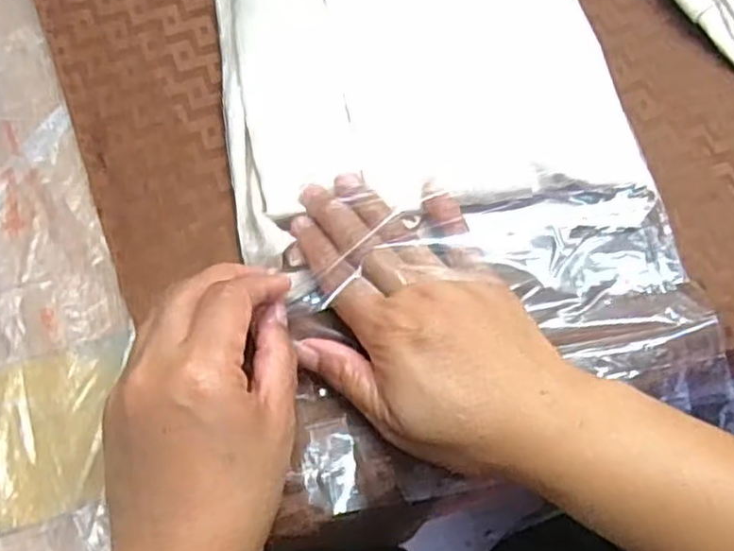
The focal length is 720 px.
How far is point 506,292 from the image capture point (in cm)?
31.7

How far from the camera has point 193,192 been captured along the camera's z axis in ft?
1.203

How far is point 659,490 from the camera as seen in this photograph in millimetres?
259

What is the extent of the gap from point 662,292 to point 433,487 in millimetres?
146

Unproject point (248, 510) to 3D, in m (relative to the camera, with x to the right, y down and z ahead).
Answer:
(-0.042, 0.084, 0.264)

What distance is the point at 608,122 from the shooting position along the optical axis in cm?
37.7

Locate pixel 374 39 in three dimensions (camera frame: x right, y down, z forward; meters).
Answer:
(0.004, -0.124, 0.373)

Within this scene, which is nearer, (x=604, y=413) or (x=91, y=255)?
(x=604, y=413)

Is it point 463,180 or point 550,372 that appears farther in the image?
point 463,180

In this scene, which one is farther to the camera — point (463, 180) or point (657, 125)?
point (657, 125)

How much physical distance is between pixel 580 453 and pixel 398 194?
0.149 m

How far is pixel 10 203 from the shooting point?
364 millimetres

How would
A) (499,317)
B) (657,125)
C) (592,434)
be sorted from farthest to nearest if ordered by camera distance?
(657,125) → (499,317) → (592,434)

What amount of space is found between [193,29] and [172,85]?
0.040 metres

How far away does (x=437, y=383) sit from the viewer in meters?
0.285

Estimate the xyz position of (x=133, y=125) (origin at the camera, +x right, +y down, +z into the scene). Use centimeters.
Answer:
(-12.2, -7.9, 37.8)

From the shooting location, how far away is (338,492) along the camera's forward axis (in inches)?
11.65

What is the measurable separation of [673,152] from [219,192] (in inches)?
9.61

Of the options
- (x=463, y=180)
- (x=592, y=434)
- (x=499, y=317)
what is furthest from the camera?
(x=463, y=180)

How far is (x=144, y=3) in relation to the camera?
40.9cm

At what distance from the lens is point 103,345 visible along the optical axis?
1.106ft

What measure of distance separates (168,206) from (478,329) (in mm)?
170

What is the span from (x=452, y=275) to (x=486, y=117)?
9.9cm
